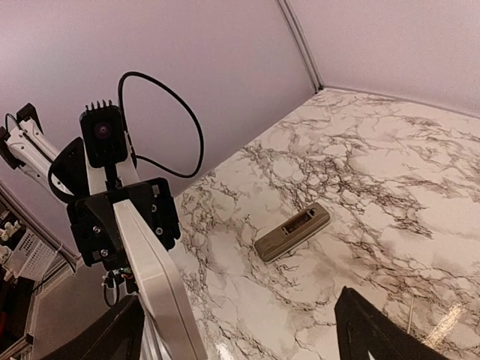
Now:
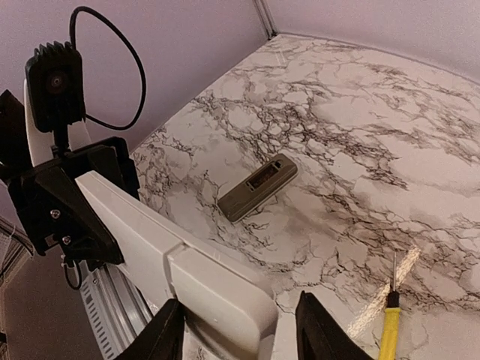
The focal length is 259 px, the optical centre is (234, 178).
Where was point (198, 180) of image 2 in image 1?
[239, 223]
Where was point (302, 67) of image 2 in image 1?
[344, 121]
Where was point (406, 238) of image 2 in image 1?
[425, 285]
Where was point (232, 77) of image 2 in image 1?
[280, 129]
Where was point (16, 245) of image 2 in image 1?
[60, 261]
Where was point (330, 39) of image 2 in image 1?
[371, 92]
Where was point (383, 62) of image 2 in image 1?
[419, 114]
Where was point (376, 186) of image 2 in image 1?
[401, 235]
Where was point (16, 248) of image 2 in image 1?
[59, 263]
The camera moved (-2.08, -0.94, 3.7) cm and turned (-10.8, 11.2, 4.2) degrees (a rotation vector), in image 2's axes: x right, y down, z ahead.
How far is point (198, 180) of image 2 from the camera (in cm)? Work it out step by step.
Same point in image 1: (239, 223)
Lens distortion: small
With the camera's turn undone = (239, 223) rotated by (10.8, -11.2, -4.2) degrees = (190, 175)
Parallax in x = 190 - 198 = -8 px, too small to triangulate
Depth by eye ≈ 47.0 cm
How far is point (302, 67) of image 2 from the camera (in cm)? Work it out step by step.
Same point in image 1: (344, 121)
Lens distortion: too large to triangulate
Depth by eye ≈ 56.1 cm
